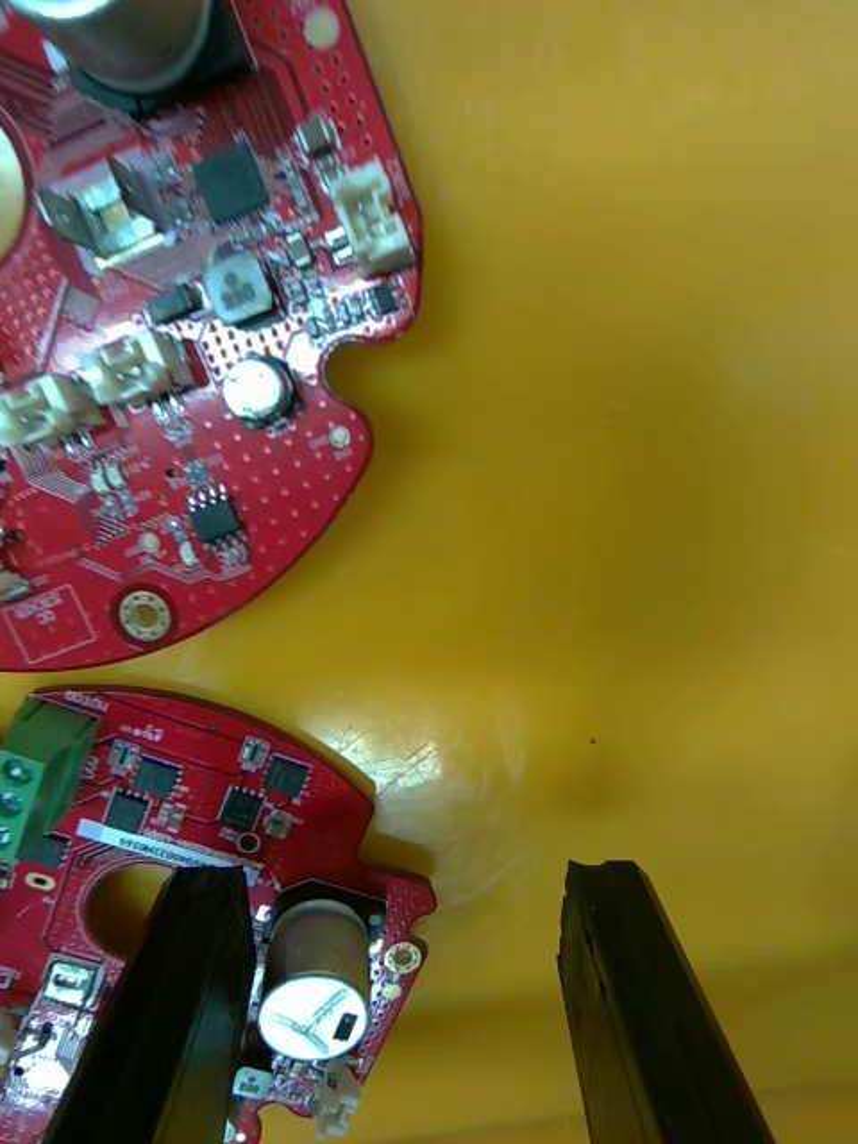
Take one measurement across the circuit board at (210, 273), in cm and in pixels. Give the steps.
Actual size ≈ 5.6 cm
Endpoints: (210, 84), (210, 624)
Apparent size = 624 - 84 = 540 px
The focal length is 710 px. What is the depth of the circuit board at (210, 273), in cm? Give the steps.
Depth = focal length · actual size / apparent size = 710 · 5.6 / 540 = 7.4 cm
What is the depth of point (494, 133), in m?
0.08
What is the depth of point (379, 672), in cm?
10.3
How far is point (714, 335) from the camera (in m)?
0.09
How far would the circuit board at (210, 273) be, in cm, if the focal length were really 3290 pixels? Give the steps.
Depth = focal length · actual size / apparent size = 3290 · 5.6 / 540 = 34.1 cm
